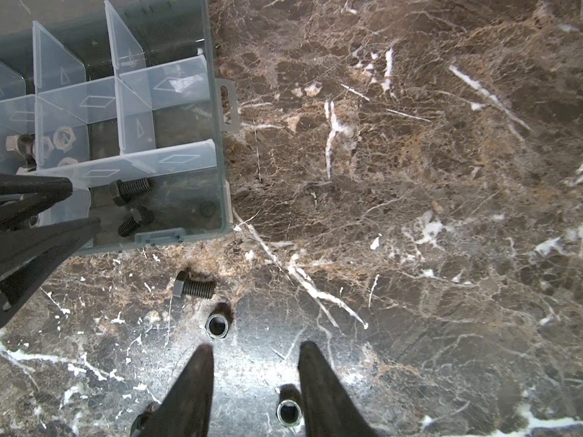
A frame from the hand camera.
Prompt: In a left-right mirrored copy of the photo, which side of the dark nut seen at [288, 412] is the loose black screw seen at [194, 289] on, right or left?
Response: Right

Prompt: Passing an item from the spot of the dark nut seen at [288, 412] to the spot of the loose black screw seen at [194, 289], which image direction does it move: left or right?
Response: Left

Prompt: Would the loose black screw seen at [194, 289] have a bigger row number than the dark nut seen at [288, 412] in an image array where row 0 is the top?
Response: No

